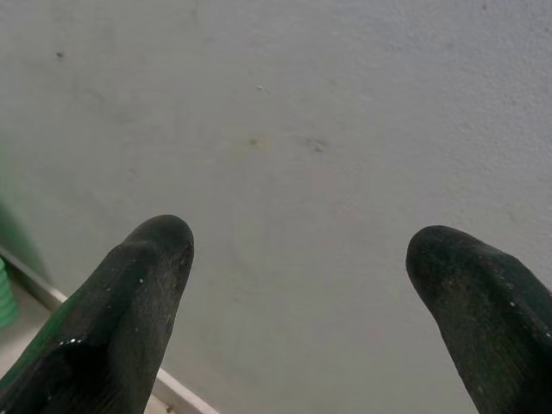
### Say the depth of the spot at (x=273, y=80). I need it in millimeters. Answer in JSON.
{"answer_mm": 334}

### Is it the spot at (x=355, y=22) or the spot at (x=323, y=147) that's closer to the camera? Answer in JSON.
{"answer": "spot at (x=355, y=22)"}

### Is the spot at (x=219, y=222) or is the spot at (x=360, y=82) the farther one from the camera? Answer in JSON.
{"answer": "spot at (x=219, y=222)"}

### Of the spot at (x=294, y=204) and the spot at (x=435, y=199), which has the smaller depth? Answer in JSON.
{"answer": "spot at (x=435, y=199)"}

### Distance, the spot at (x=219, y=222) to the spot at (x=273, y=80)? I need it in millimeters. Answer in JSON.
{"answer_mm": 198}

